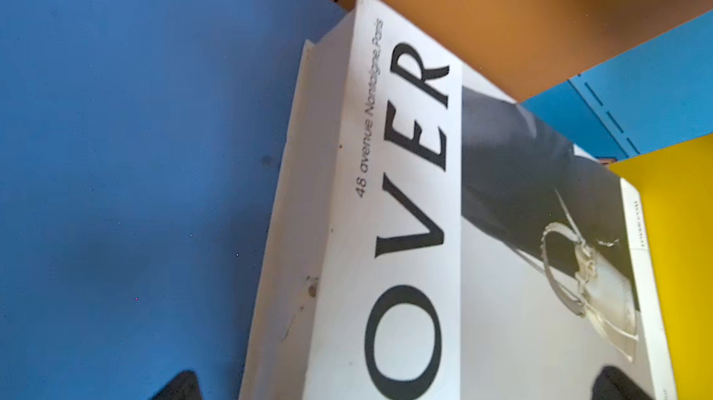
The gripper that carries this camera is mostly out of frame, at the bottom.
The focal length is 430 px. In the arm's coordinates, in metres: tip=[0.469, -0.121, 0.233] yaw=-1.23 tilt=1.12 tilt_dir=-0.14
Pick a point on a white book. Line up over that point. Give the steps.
White book: at (455, 288)
Spot straight below the gripper: (294, 394)
Offset right in the image ≈ 0.063 m
Offset up in the image ≈ 0.033 m
Image right, in the arm's axes = (cos(yaw), sin(yaw)) = (cos(-1.23), sin(-1.23)) = (0.334, -0.942)
Image up, in the arm's axes = (-sin(yaw), cos(yaw)) = (0.942, 0.334)
Move = offset right * image right + offset up * image up = 0.063 * (0.334, -0.942) + 0.033 * (0.942, 0.334) = (0.052, -0.048) m
New position = tip + move = (0.469, -0.121) + (0.052, -0.048) = (0.521, -0.169) m
Length of the move = sqrt(0.052^2 + (-0.048)^2) = 0.071 m
Lined up to begin with (within 0.02 m)? 0.071 >= 0.02, so no
